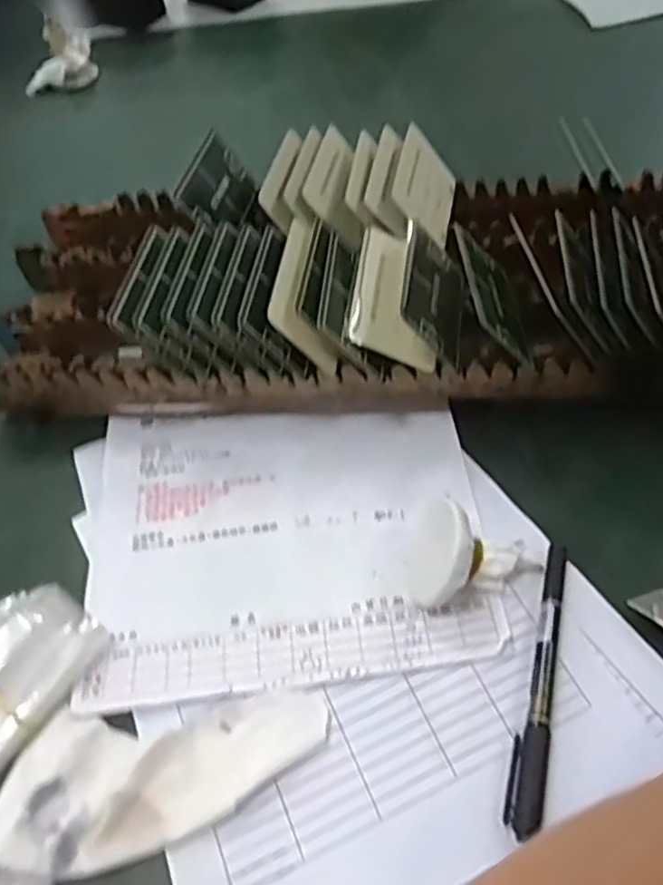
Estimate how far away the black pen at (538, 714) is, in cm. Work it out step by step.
Opposite edges: (557, 544), (520, 843)
Actual size across the line of sight ≈ 13.9 cm
Size in the image = √((557 - 520)² + (843 - 544)²) = 301 px
Focal length ≈ 710 px
Distance = focal length × actual size / size in the image = 710 × 13.9 / 301 = 32.8 cm
